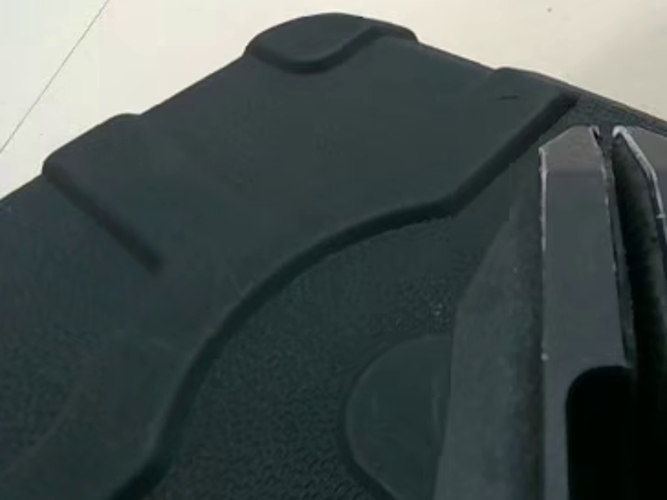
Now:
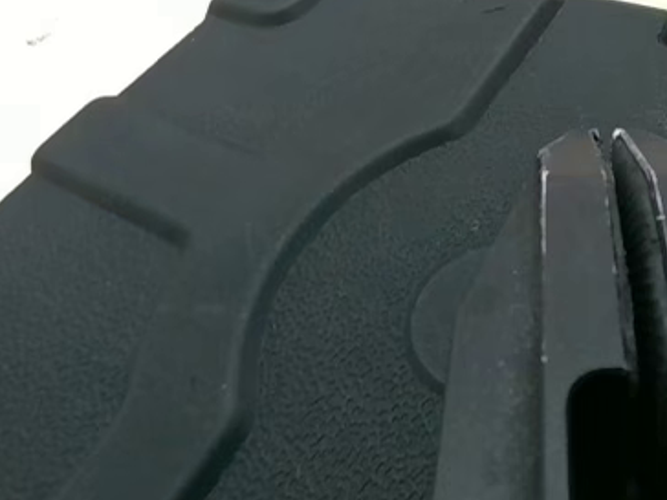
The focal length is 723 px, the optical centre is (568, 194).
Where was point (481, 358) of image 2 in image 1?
on the gripper
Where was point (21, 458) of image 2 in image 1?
out of view
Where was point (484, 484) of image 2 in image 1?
on the gripper
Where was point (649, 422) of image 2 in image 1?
on the gripper
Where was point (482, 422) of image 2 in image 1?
on the gripper
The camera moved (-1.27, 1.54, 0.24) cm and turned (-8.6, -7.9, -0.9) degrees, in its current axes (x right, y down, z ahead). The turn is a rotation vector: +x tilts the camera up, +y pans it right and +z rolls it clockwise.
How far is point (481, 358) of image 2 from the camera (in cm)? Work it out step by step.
In image 1: it moves with the camera, so can't triangulate
Estimated depth ~ 6.0 cm
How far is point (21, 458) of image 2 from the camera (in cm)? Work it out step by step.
In image 1: out of view, so can't triangulate
Estimated depth ~ 10.4 cm
